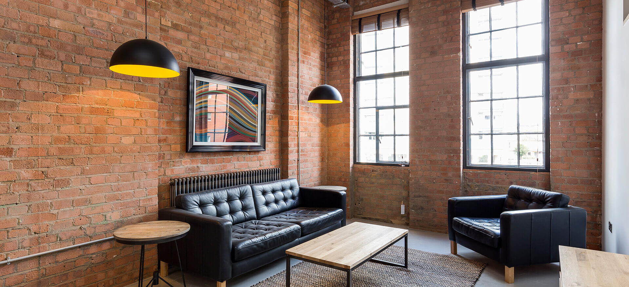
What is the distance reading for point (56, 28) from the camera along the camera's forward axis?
2494 millimetres

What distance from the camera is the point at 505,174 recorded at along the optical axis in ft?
14.3

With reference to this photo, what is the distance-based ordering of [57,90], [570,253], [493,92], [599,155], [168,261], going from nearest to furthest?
[570,253]
[57,90]
[168,261]
[599,155]
[493,92]

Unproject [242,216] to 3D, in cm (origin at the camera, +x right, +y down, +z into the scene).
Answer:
(-80, 81, 365)

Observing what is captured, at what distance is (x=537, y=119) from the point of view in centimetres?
427

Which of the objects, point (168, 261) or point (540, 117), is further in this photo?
point (540, 117)

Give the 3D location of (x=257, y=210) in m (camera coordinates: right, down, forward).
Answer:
(-0.67, 0.80, 3.86)

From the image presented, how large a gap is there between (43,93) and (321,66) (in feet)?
13.3

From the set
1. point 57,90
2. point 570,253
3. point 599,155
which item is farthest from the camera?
point 599,155

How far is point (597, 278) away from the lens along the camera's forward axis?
5.58 feet

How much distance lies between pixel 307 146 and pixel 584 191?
364 cm

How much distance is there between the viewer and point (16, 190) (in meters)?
2.31

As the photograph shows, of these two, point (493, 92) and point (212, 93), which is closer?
point (212, 93)

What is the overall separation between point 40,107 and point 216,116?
1690 mm

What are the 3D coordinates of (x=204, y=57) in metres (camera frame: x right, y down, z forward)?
(-1.26, -0.99, 3.76)

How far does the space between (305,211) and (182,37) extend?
2.48m

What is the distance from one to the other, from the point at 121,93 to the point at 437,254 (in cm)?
367

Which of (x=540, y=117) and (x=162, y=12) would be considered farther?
(x=540, y=117)

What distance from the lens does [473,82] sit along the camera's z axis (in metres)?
4.72

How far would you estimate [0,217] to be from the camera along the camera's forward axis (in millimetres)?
2238

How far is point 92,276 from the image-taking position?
2.71 m

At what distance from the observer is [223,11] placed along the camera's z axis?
3.99m

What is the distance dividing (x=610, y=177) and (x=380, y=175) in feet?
9.29
